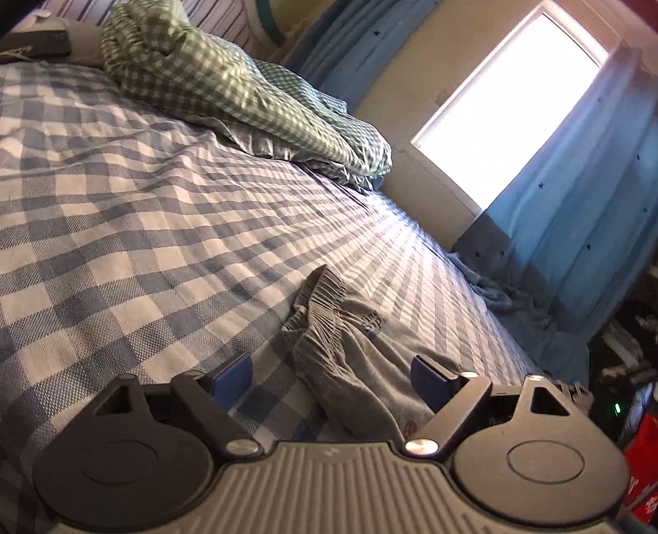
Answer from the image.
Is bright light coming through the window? Yes, it is.
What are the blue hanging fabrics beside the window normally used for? They are curtains, used to block light and give privacy.
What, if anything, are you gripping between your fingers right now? Nothing is clearly gripped; a grey garment lies on the bed between and beyond my open fingers.
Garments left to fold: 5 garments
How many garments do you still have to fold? 5 garments
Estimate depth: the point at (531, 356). Approximately 100.4 cm.
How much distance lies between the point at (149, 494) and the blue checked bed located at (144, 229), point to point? The distance is about 16.5 cm.
